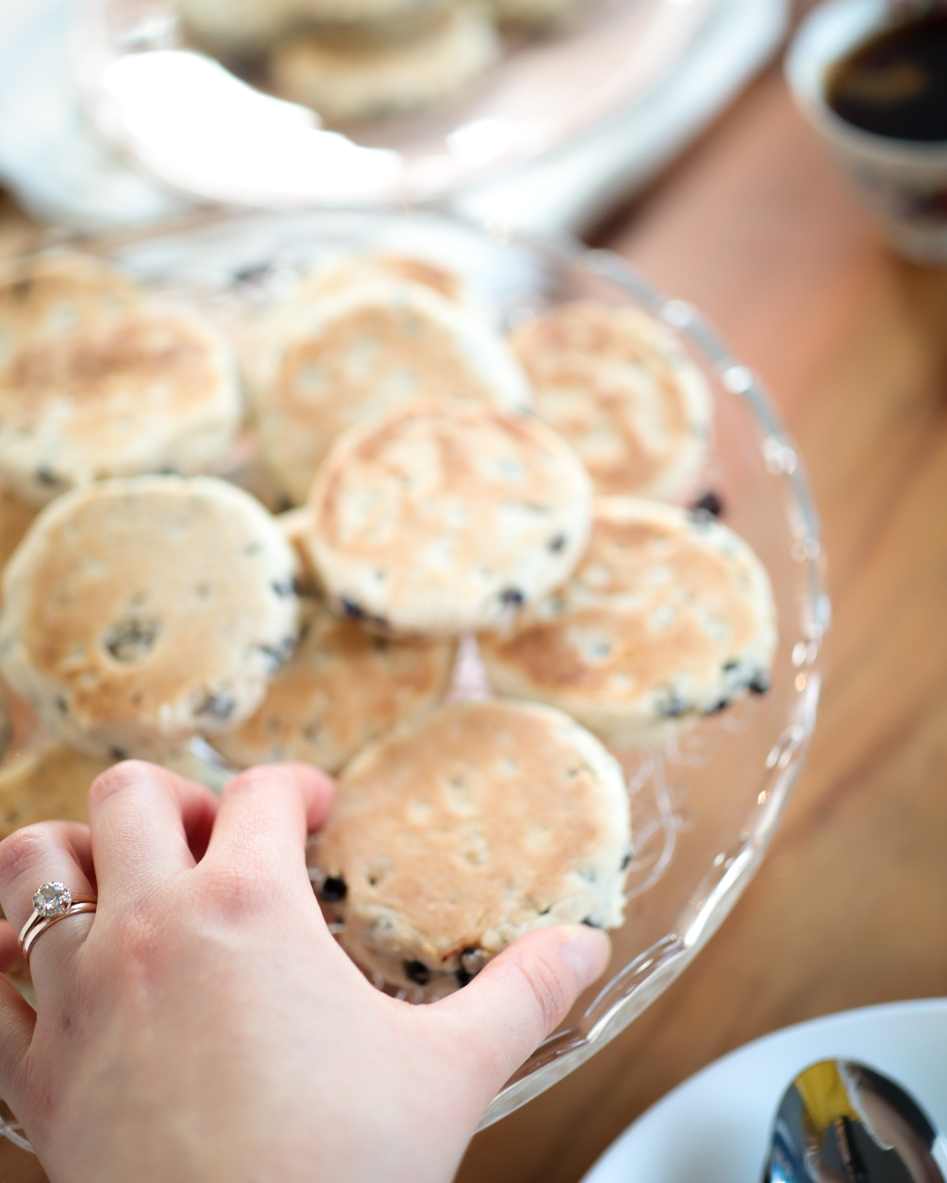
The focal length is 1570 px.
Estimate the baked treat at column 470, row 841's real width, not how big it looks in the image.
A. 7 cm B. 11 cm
A
